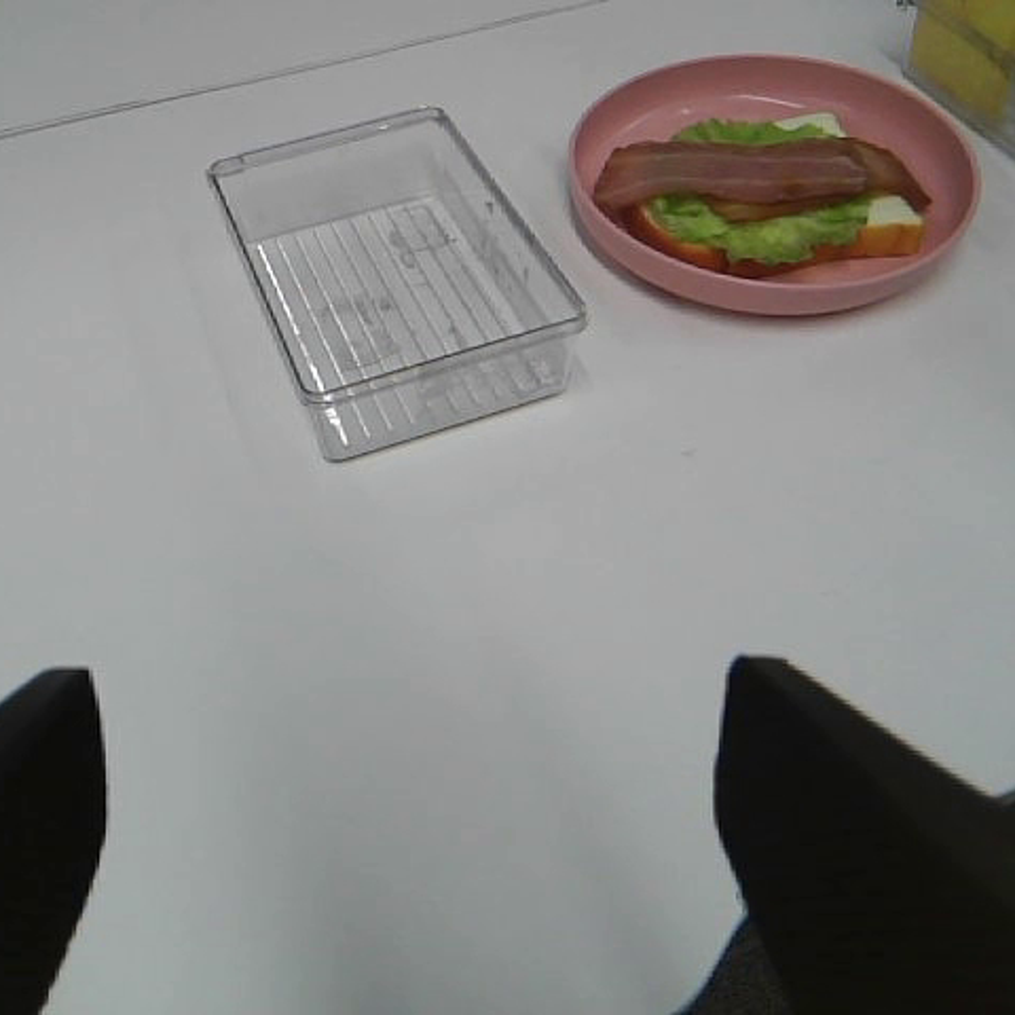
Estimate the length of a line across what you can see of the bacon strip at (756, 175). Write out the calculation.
Real size ≈ 15.7 cm
Opposite edges: (599, 179), (905, 172)
Apparent size = √((905 - 599)² + (179 - 172)²) = 306 px
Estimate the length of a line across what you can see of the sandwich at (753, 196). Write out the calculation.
Real size ≈ 16.5 cm
Opposite edges: (599, 206), (920, 186)
Apparent size = √((920 - 599)² + (206 - 186)²) = 322 px
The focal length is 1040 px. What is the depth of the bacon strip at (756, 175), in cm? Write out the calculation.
Distance from the camera = focal length × real size / apparent size = 1040 × 15.7 / 306 = 53.4 cm
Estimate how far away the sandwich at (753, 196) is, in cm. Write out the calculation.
Distance from the camera = focal length × real size / apparent size = 1040 × 16.5 / 322 = 53.3 cm
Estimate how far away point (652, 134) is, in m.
0.62
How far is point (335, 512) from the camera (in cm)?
45.5
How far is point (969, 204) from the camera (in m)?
0.53
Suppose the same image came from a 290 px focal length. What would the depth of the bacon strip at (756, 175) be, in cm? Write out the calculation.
Distance from the camera = focal length × real size / apparent size = 290 × 15.7 / 306 = 14.9 cm
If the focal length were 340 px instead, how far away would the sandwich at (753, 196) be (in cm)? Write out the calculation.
Distance from the camera = focal length × real size / apparent size = 340 × 16.5 / 322 = 17.4 cm
